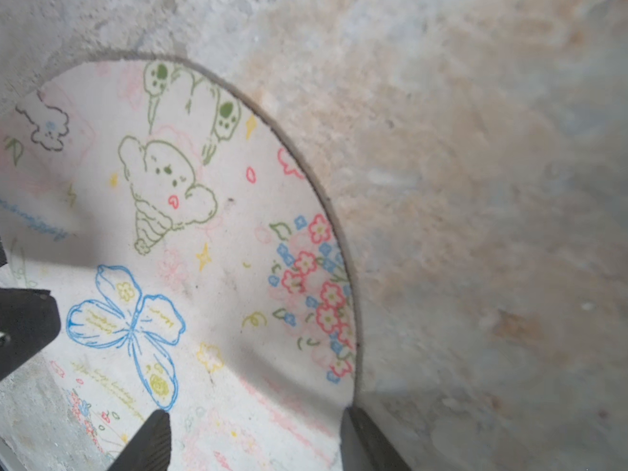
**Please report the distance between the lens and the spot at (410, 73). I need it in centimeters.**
7.5

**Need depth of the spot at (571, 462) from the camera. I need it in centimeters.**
8.2

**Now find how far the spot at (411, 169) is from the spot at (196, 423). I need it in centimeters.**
12.0

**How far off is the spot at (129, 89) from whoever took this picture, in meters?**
0.100

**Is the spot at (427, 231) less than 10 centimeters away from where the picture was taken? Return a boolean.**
True

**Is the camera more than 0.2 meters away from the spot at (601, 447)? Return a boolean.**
False

